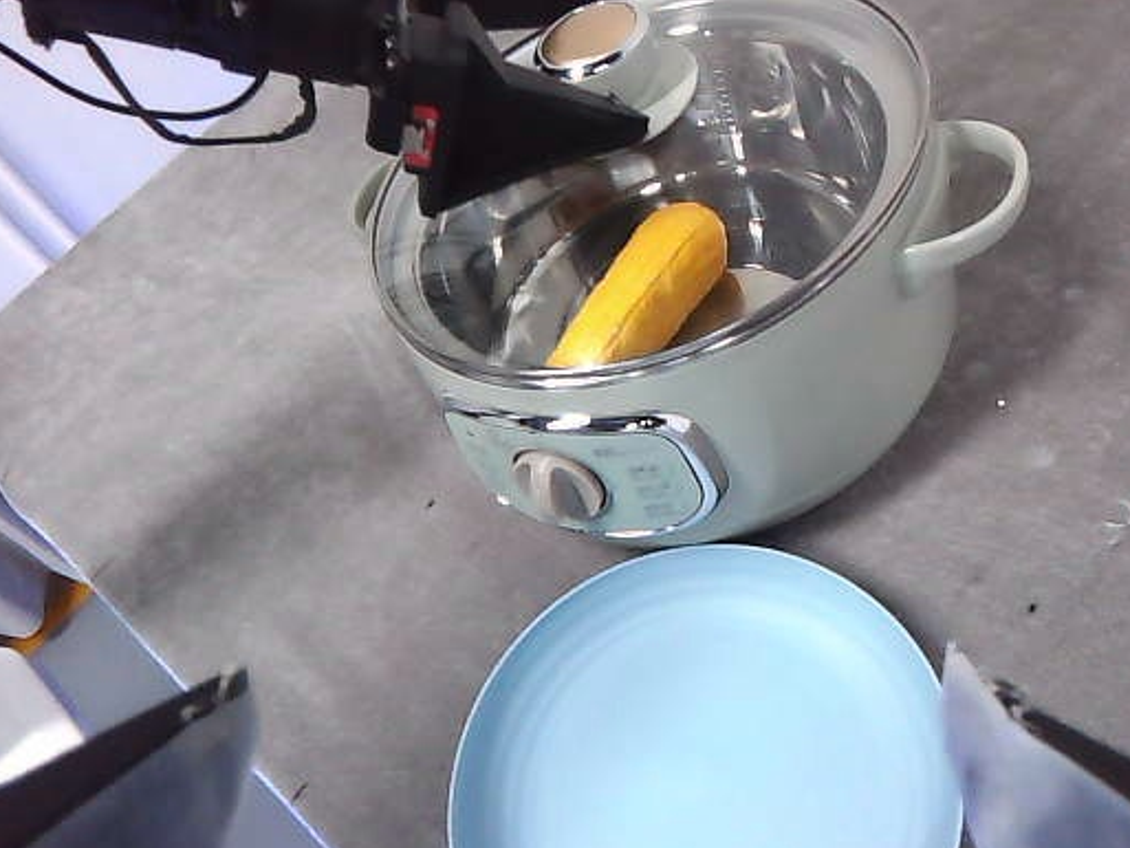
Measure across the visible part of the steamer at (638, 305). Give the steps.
Actual size: about 24.1 cm
Edges: (470, 460), (919, 47)
Apparent size = sqrt((919 - 470)^2 + (460 - 47)^2) = 610 px
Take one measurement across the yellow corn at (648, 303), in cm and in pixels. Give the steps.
Actual size: about 4.2 cm
Edges: (609, 270), (679, 330)
Apparent size = sqrt((679 - 609)^2 + (330 - 270)^2) = 92 px
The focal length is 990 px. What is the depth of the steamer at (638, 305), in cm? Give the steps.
Distance = focal length * actual size / apparent size = 990 * 24.1 / 610 = 39.1 cm
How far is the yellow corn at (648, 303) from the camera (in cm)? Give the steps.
Distance = focal length * actual size / apparent size = 990 * 4.2 / 92 = 45.2 cm
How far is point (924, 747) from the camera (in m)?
0.371
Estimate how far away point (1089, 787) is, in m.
0.101
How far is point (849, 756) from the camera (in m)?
0.382
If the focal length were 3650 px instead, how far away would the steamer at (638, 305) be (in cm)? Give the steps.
Distance = focal length * actual size / apparent size = 3650 * 24.1 / 610 = 144.2 cm
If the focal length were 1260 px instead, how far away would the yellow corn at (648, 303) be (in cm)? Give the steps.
Distance = focal length * actual size / apparent size = 1260 * 4.2 / 92 = 57.5 cm
